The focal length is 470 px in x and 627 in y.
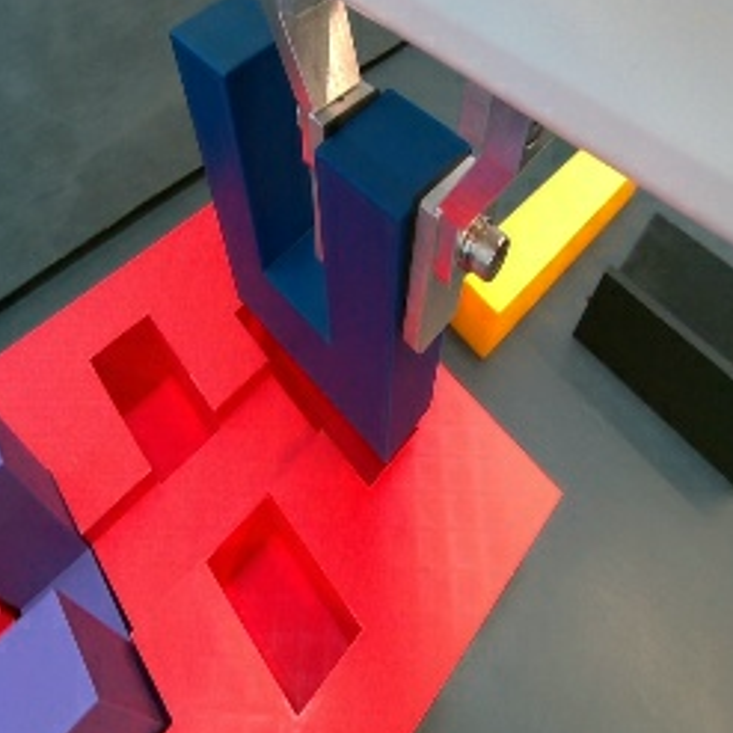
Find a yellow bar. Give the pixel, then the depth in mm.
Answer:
(547, 241), 309 mm

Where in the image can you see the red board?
[458, 583]

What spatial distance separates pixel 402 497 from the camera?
0.21m

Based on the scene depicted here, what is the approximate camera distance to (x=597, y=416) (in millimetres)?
298

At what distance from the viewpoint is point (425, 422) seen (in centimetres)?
22.6

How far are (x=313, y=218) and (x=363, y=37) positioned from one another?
0.30 m

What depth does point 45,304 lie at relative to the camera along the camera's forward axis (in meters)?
0.31

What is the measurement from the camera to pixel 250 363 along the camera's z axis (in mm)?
236

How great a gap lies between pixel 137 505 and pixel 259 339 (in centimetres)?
9.7

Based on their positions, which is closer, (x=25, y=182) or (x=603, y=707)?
(x=603, y=707)

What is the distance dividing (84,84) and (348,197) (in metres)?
0.30

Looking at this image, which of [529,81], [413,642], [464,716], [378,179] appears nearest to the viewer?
[529,81]

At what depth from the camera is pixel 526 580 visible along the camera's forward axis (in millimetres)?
250

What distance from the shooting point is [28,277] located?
31.0cm

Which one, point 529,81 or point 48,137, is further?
point 48,137

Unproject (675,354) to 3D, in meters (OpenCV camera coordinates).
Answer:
(0.180, -0.005, 0.274)

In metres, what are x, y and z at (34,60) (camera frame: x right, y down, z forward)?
(-0.222, -0.153, 0.302)

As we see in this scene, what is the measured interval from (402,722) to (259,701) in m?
0.05

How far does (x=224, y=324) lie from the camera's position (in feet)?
0.80
